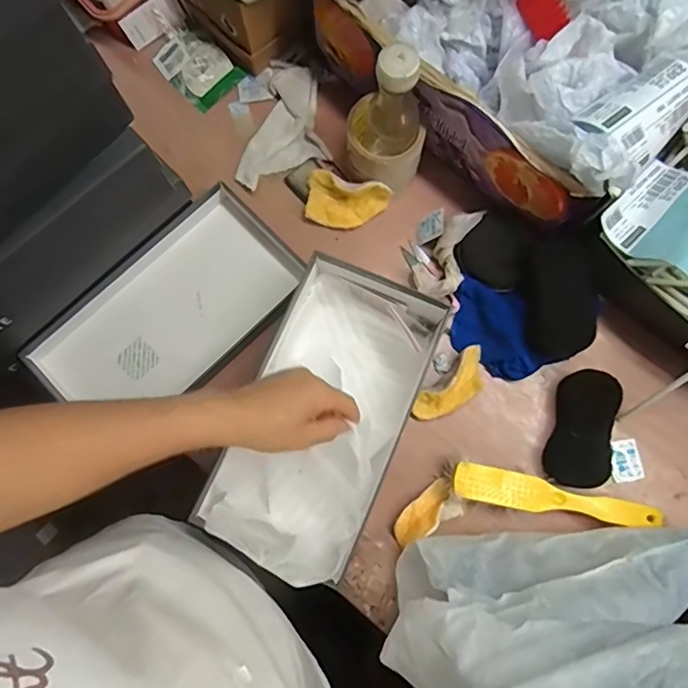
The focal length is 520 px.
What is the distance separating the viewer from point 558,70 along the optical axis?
49.0cm

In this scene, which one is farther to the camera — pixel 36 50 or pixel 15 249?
pixel 15 249

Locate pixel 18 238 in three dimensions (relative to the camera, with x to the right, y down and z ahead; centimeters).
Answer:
(-28.0, -9.1, 44.8)

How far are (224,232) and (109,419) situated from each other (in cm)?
32.3

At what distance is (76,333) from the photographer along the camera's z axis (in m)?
0.617

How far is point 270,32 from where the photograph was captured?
2.093 ft

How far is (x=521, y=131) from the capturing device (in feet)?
1.669

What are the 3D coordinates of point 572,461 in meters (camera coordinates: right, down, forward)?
(0.250, 0.129, 0.567)

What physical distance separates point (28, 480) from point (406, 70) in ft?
1.485

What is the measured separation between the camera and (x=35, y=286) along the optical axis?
505 millimetres

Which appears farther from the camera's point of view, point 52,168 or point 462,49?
point 462,49

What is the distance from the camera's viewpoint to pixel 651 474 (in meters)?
0.583

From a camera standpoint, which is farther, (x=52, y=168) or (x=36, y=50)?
(x=52, y=168)

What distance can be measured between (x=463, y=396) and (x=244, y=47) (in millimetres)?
511

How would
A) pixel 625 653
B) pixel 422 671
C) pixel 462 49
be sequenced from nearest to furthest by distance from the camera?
1. pixel 625 653
2. pixel 422 671
3. pixel 462 49

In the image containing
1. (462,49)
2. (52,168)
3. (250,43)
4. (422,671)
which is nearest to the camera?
(422,671)

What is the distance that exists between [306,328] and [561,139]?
321mm

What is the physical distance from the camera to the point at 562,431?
0.581 m

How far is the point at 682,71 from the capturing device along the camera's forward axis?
1.524ft

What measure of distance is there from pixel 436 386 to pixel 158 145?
1.454 ft

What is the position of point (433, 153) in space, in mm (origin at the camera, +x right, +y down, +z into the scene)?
(110, -234, 639)

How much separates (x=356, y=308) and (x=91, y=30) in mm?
530

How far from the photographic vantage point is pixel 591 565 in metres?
0.503
